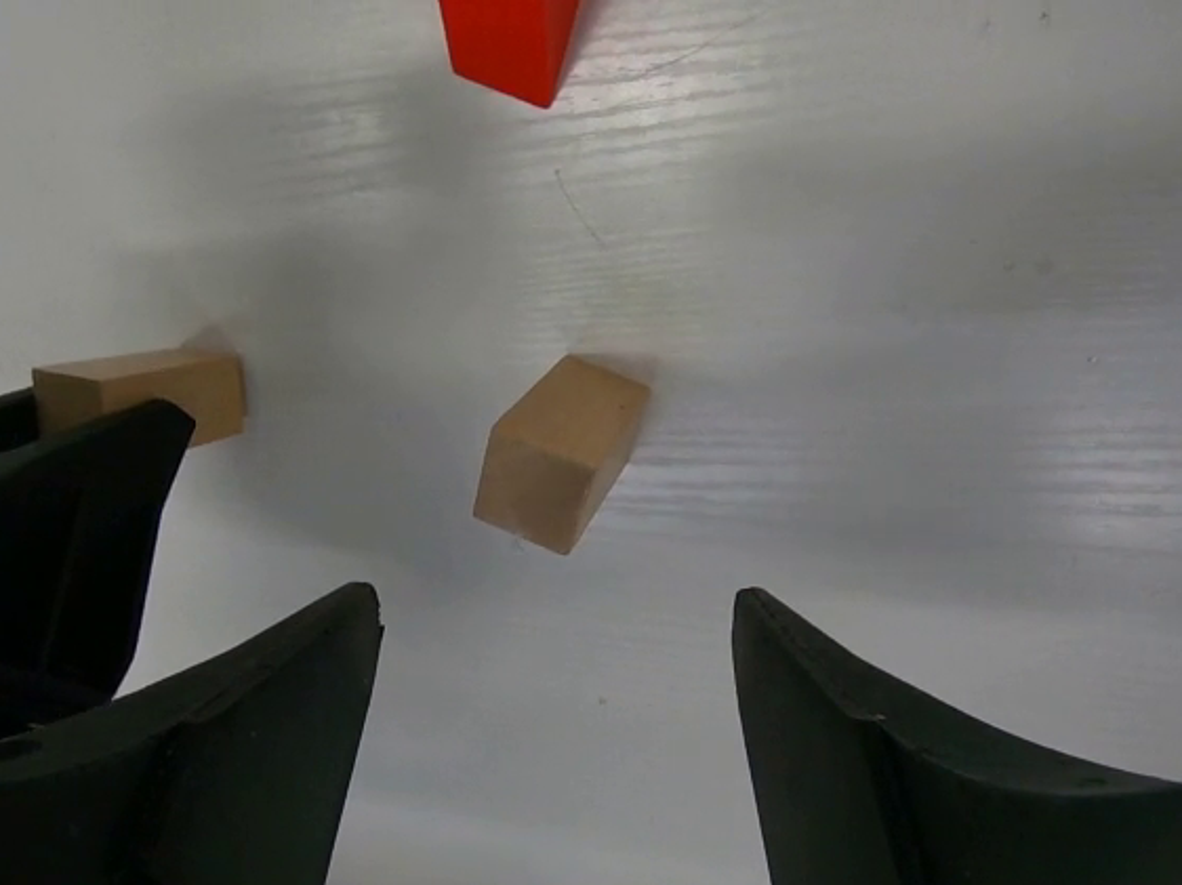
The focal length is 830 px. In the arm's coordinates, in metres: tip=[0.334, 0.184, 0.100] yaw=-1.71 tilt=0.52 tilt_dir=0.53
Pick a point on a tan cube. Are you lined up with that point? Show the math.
Tan cube: at (562, 442)
Where the gripper would land: (670, 436)
Offset right in the image: about -0.012 m
Offset up in the image: about 0.014 m
Image right, in the arm's axes = (cos(yaw), sin(yaw)) = (cos(-1.71), sin(-1.71)) = (-0.139, -0.990)
Image up, in the arm's axes = (-sin(yaw), cos(yaw)) = (0.990, -0.139)
Move = offset right * image right + offset up * image up = -0.012 * (-0.139, -0.990) + 0.014 * (0.990, -0.139) = (0.016, 0.010) m
Goal = tip + move = (0.334, 0.184) + (0.016, 0.010) = (0.350, 0.194) m
Length of the move = sqrt(0.016^2 + 0.010^2) = 0.019 m
Lined up (within 0.02 m)? 0.019 < 0.02, so yes
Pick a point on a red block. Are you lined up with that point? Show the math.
Red block: at (507, 43)
Where the gripper would land: (670, 436)
Offset right in the image: about -0.035 m
Offset up in the image: about 0.092 m
Image right, in the arm's axes = (cos(yaw), sin(yaw)) = (cos(-1.71), sin(-1.71)) = (-0.139, -0.990)
Image up, in the arm's axes = (-sin(yaw), cos(yaw)) = (0.990, -0.139)
Move = offset right * image right + offset up * image up = -0.035 * (-0.139, -0.990) + 0.092 * (0.990, -0.139) = (0.096, 0.022) m
Goal = tip + move = (0.334, 0.184) + (0.096, 0.022) = (0.430, 0.206) m
Length of the move = sqrt(0.096^2 + 0.022^2) = 0.098 m
Lined up (within 0.02 m)? 0.098 >= 0.02, so no
